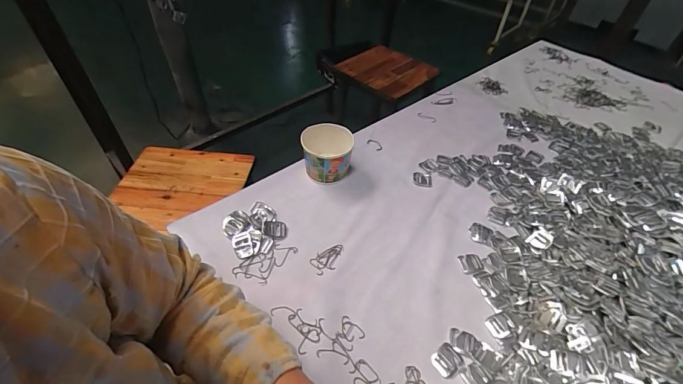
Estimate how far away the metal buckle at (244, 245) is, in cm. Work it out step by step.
Edges: (239, 233), (245, 258)
Actual size ≈ 4.0 cm
Apparent size = √((245 - 239)² + (258 - 233)²) = 26 px
Focal length ≈ 340 px
Depth = focal length · actual size / apparent size = 340 · 4.0 / 26 = 52.3 cm
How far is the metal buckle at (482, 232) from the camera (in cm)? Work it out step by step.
Edges: (469, 228), (490, 238)
Actual size ≈ 3.7 cm
Apparent size = √((490 - 469)² + (238 - 228)²) = 23 px
Depth = focal length · actual size / apparent size = 340 · 3.7 / 23 = 54.7 cm
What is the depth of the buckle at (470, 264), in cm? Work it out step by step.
Edges: (460, 264), (483, 264)
Actual size ≈ 3.5 cm
Apparent size = 483 - 460 = 23 px
Depth = focal length · actual size / apparent size = 340 · 3.5 / 23 = 51.7 cm
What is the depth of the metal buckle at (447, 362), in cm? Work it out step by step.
Edges: (436, 351), (457, 373)
Actual size ≈ 3.8 cm
Apparent size = √((457 - 436)² + (373 - 351)²) = 30 px
Depth = focal length · actual size / apparent size = 340 · 3.8 / 30 = 43.1 cm
